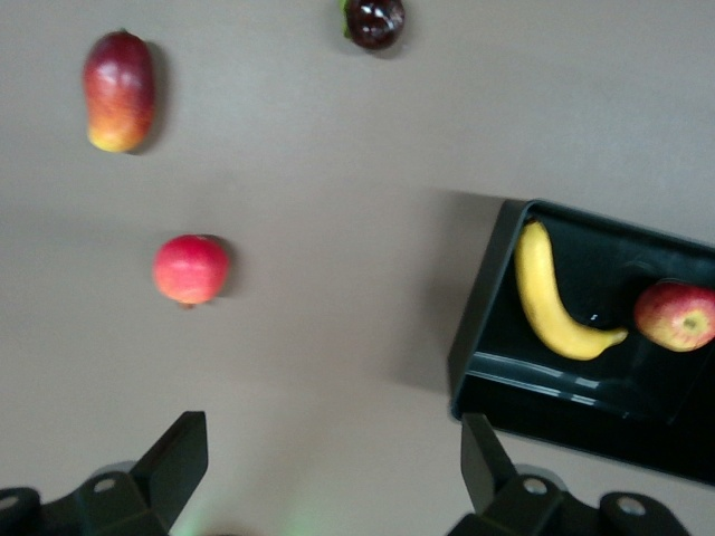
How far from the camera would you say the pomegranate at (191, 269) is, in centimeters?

The pomegranate at (191, 269) sits about 46 cm away.

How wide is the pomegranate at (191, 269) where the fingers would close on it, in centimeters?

roughly 8 cm

